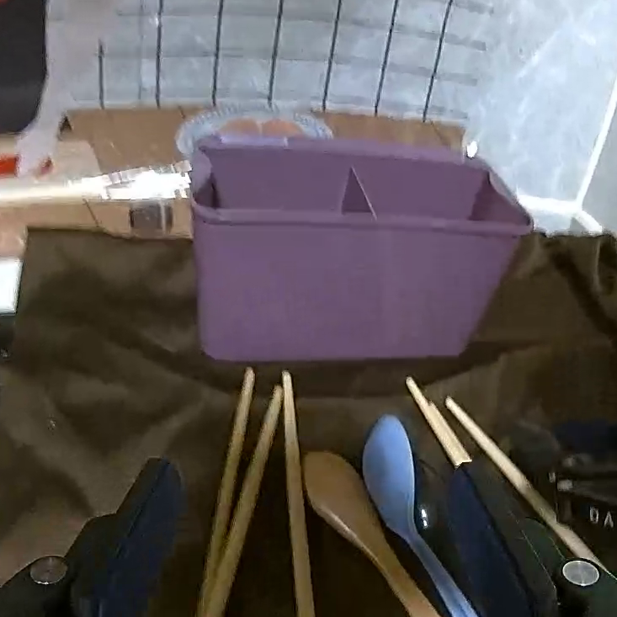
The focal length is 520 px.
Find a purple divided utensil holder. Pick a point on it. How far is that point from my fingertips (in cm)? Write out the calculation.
Where the fingertips would meet: at (312, 467), depth ~ 13.1 cm
Purple divided utensil holder: at (353, 257), depth ~ 26.3 cm
Forward = object depth - fingertip depth = 26.3 - 13.1 = 13.2 cm
Right of the fingertips ~ 2.1 cm
Down from the fingertips ~ -7.3 cm
Straight-line distance = sqrt(forward**2 + right**2 + down**2) = sqrt(13.2**2 + 2.1**2 + (-7.3)**2) = 15.2 cm
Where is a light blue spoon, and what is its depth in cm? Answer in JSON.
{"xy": [404, 523], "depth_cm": 22.1}
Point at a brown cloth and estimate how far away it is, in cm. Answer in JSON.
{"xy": [107, 370], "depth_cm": 26.9}
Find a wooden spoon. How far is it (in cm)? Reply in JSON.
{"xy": [377, 555], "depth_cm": 21.9}
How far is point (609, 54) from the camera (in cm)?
35.4
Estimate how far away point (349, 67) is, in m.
0.342
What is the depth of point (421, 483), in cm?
25.0
